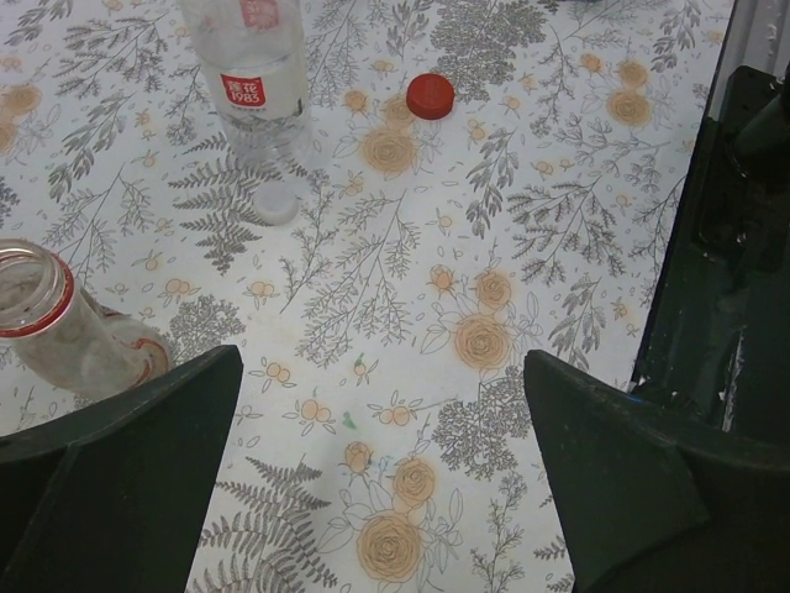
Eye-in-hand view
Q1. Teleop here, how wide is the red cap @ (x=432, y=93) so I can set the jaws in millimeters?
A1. I'd say 39 mm.

